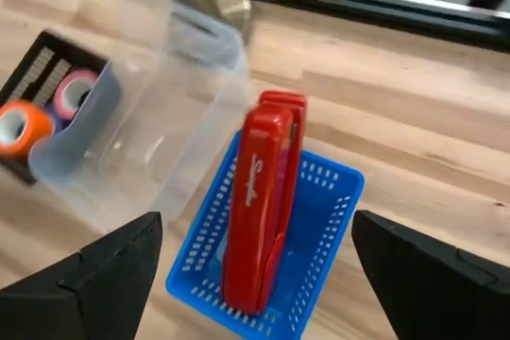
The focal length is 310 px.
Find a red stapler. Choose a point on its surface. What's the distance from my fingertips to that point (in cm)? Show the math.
Where the fingertips would meet: pixel (264, 221), depth ≈ 10.9 cm
Red stapler: pixel (275, 123), depth ≈ 19.8 cm
Ahead = object depth - fingertip depth = 19.8 - 10.9 = 8.9 cm
Right of the fingertips ≈ 1.6 cm
Down from the fingertips ≈ -4.8 cm
Total distance = sqrt(ahead^2 + right^2 + down^2) = sqrt(8.9^2 + 1.6^2 + (-4.8)^2) = 10.2 cm
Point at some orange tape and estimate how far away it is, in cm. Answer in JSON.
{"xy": [21, 124], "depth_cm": 34.9}
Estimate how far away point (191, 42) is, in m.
0.347
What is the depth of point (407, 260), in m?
0.079
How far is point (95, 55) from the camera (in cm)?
33.1
